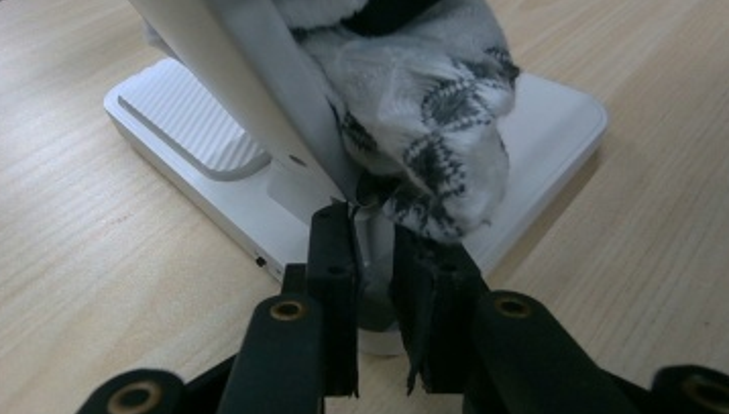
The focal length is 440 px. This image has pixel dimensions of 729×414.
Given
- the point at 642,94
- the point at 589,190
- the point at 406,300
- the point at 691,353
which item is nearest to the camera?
the point at 406,300

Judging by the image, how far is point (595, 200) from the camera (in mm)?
148

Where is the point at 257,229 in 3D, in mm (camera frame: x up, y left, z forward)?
(-7, 31, 128)

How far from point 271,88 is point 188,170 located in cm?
9.7

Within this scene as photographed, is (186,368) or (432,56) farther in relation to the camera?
(186,368)

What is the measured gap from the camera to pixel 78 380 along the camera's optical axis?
12.1 cm

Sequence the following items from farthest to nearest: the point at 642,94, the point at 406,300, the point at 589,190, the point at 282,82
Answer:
the point at 642,94 → the point at 589,190 → the point at 406,300 → the point at 282,82

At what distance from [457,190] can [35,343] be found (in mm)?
137

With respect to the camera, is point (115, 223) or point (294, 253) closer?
point (294, 253)

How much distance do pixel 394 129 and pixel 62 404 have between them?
0.12 metres

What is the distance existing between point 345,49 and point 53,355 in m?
0.12

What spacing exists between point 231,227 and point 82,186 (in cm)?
8.4

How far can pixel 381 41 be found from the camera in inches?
3.07

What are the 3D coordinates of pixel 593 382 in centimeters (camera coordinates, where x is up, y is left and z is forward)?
(-2.2, -2.8, 5.6)

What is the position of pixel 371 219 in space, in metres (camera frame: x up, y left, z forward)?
(-0.003, -0.001, 0.100)

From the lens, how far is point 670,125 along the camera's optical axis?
168mm

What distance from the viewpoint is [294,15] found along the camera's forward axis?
0.241 ft

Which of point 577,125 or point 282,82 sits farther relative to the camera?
point 577,125

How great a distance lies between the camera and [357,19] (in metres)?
0.08

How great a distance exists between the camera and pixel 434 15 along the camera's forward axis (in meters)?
0.08

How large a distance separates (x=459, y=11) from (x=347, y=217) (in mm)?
44

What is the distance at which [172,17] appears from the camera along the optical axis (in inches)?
2.47

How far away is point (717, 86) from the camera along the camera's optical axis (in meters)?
0.18
